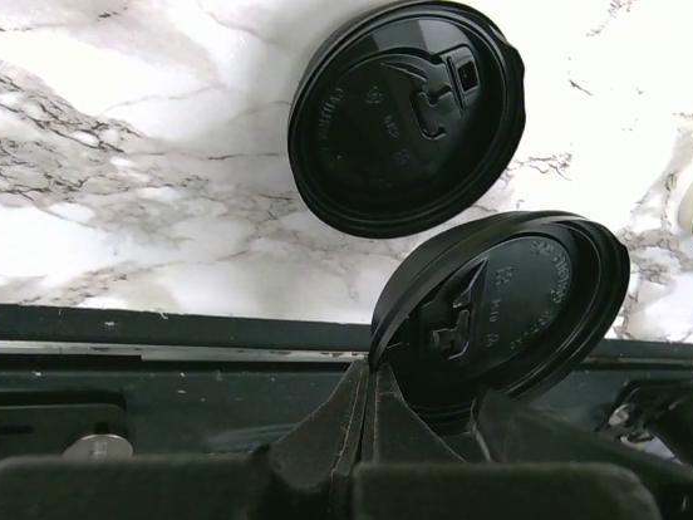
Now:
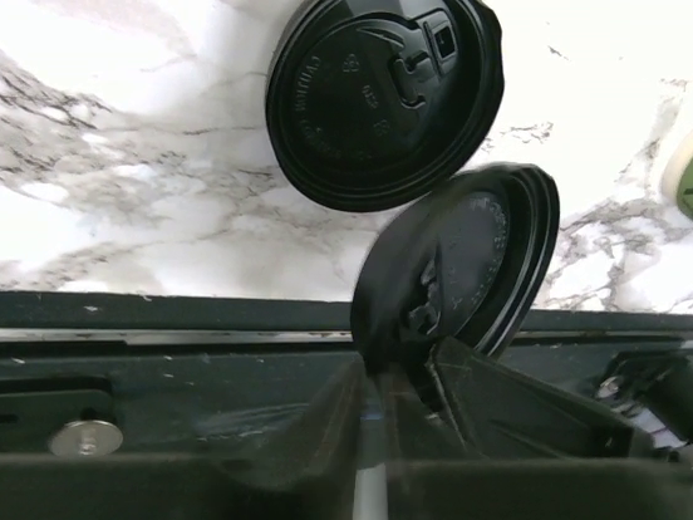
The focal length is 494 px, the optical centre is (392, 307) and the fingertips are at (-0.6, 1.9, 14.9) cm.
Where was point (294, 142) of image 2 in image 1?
[314, 169]
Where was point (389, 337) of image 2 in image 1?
[407, 355]
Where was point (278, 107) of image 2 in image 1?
[300, 135]
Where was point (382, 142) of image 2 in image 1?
[401, 171]
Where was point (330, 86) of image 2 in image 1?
[353, 116]
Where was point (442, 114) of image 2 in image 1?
[463, 145]
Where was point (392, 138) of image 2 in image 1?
[411, 167]
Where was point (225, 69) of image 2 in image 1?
[252, 98]
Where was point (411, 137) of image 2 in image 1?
[430, 166]
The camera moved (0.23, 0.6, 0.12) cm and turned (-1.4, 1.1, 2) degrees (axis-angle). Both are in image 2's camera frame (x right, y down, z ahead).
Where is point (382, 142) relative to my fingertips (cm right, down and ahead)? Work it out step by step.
In image 1: (401, 171)
Lens distortion: small
Corrected for the turn = (401, 171) rotated by (1.4, -1.1, -2) degrees = (387, 158)
Parallax in y = 158 - 142 = 16 px
Pixels from centre = 158 - 307 = -149 px
Depth = (focal length * move down - pixels from centre * move ahead) / parallax = (494 * 0.6 - (-149) * 0.12) / 16 = (296.4 - (-17.88)) / 16 = 314.28 / 16 = 19.6 cm
Right of the camera = (x - centre x) * depth / focal length = (382 - 392) * 19.6 / 494 = -0.4 cm
Down from the camera = (y - centre y) * depth / focal length = (142 - 307) * 19.6 / 494 = -6.5 cm
From the fingertips = (right, down, depth) - fingertips = (-0.4, -6.5, 19.6) - (-0.6, 1.9, 14.9) = (0.2, -8.4, 4.7) cm
Is that point where the fingertips would close? no
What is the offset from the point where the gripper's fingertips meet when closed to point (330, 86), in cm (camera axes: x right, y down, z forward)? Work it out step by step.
In image 1: (353, 116)
Lens distortion: small, but there's too little parallax to triangulate reliably
Depth: about 17.4 cm
Right of the camera = (x - centre x) * depth / focal length = (330 - 392) * 17.4 / 494 = -2.2 cm
Down from the camera = (y - centre y) * depth / focal length = (86 - 307) * 17.4 / 494 = -7.8 cm
From the fingertips = (right, down, depth) - fingertips = (-2.2, -7.8, 17.4) - (-0.6, 1.9, 14.9) = (-1.6, -9.7, 2.5) cm
Is that point where the fingertips would close? no
